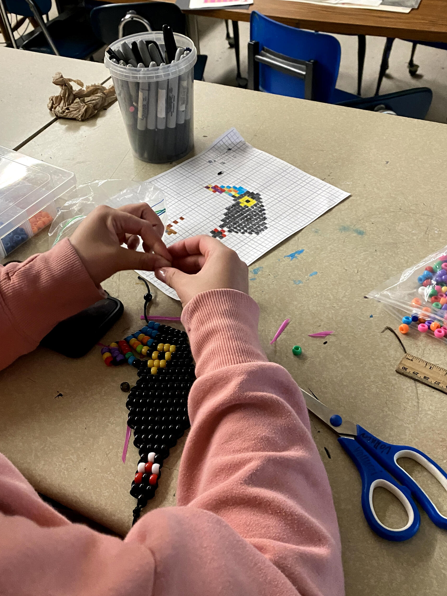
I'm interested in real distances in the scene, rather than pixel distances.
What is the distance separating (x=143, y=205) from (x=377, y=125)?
55 cm

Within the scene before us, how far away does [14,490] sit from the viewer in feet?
1.04

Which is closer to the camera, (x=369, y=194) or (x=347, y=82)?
(x=369, y=194)

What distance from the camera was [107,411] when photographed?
0.57 metres

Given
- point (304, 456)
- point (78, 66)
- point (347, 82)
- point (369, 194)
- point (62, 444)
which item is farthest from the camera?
point (347, 82)

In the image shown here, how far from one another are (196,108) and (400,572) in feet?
3.15

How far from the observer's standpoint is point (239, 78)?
2.58 meters

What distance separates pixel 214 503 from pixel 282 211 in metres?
0.53

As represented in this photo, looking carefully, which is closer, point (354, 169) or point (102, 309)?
point (102, 309)

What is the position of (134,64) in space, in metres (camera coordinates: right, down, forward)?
(-0.15, -0.41, 0.85)

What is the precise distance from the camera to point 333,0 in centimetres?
164

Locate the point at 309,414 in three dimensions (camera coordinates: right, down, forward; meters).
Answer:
(0.10, 0.13, 0.55)

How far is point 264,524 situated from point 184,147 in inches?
29.1

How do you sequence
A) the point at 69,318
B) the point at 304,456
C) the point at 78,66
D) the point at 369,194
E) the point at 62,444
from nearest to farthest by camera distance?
the point at 304,456 → the point at 62,444 → the point at 69,318 → the point at 369,194 → the point at 78,66

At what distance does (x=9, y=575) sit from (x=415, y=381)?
1.56ft

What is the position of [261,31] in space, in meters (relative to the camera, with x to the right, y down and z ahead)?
(0.11, -0.78, 1.45)

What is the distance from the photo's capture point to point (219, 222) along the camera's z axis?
814 mm

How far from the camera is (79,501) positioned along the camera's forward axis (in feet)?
1.63

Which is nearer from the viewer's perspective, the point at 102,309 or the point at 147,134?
the point at 102,309

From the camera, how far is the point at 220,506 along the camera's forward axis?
0.42 metres

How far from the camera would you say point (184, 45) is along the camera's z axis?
2.96ft

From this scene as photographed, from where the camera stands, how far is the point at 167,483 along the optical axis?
1.64ft

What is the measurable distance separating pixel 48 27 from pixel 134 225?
1987mm
